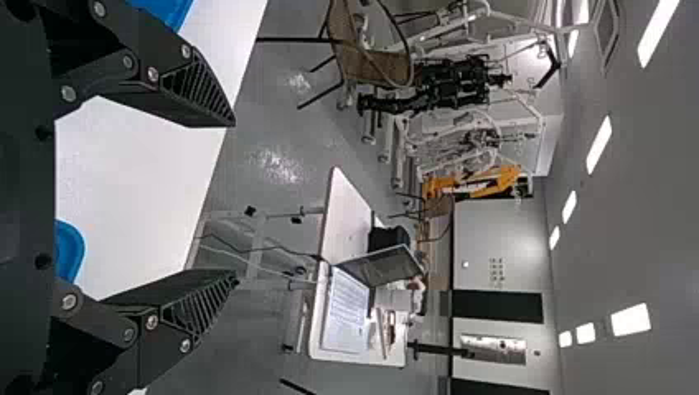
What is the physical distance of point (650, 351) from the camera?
3624 millimetres

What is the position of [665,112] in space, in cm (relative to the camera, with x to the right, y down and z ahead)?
(286.0, -77.0, 326.4)

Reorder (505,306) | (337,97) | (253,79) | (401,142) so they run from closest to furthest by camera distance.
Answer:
1. (253,79)
2. (337,97)
3. (401,142)
4. (505,306)

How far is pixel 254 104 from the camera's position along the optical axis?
1.958 meters

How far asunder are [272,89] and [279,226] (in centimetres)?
81.4

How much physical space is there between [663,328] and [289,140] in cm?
386.9

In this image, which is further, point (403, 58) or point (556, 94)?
point (556, 94)

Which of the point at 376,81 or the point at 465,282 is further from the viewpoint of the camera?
the point at 465,282

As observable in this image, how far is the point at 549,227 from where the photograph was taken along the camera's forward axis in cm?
685.7

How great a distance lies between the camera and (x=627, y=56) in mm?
3879

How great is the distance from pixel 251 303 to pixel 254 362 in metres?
0.311

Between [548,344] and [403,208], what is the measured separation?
13.912ft

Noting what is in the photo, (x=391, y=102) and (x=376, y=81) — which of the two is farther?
(x=391, y=102)

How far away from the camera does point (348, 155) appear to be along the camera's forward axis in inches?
125.41

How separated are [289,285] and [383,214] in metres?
2.947

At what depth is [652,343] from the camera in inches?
140.71

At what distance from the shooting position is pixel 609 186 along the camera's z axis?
4472mm

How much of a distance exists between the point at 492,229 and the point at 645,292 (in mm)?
3595

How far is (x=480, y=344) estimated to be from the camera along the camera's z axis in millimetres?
7007

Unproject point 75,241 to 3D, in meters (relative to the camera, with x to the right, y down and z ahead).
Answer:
(-0.239, 0.038, 0.303)

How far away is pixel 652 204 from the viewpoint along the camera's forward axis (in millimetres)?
3532

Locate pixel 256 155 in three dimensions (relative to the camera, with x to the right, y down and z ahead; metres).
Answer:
(-0.535, -0.222, 1.952)

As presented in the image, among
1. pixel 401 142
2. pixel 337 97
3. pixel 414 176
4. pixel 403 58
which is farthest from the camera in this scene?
pixel 414 176
